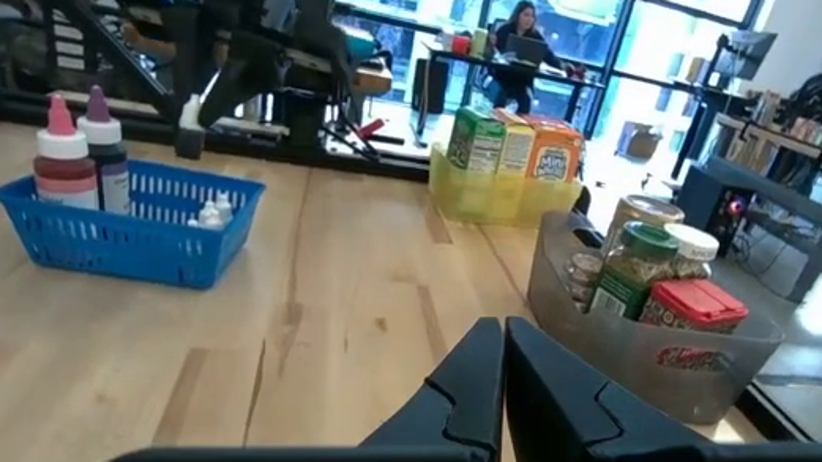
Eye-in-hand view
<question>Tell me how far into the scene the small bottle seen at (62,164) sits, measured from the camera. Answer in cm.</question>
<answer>34.7 cm</answer>
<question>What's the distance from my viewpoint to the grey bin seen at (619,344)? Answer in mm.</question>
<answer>334 mm</answer>
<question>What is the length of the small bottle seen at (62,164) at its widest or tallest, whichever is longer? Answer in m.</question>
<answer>0.073 m</answer>
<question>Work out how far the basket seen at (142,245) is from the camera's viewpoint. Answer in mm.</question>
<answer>361 mm</answer>
